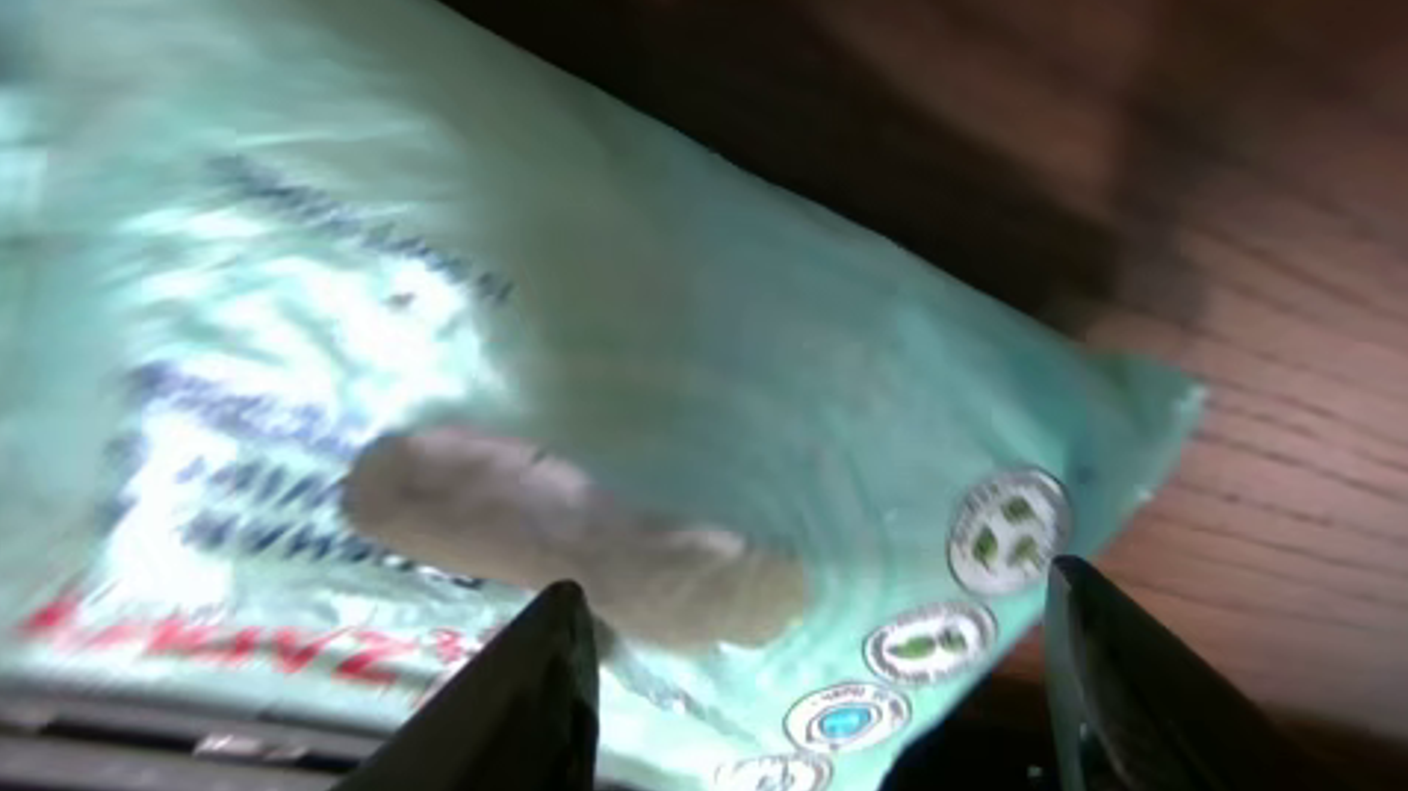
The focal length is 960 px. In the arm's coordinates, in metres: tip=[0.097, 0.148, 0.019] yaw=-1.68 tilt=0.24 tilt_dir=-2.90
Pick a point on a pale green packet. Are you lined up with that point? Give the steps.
Pale green packet: pixel (293, 231)
Going straight down, the gripper lands at: (791, 647)
Gap right in the picture ≈ -0.036 m
Gap up in the picture ≈ 0.047 m
Picture right, in the arm's axes = (cos(yaw), sin(yaw)) = (cos(-1.68), sin(-1.68)) = (-0.109, -0.994)
Picture up, in the arm's axes = (-sin(yaw), cos(yaw)) = (0.994, -0.109)
Move = gap right × picture right + gap up × picture up = -0.036 × (-0.109, -0.994) + 0.047 × (0.994, -0.109) = (0.051, 0.031) m
Goal = tip + move = (0.097, 0.148) + (0.051, 0.031) = (0.148, 0.179) m
Distance to move = √(0.051² + 0.031²) = 0.060 m
Lined up (within 0.02 m)? 0.060 ≥ 0.02, so no
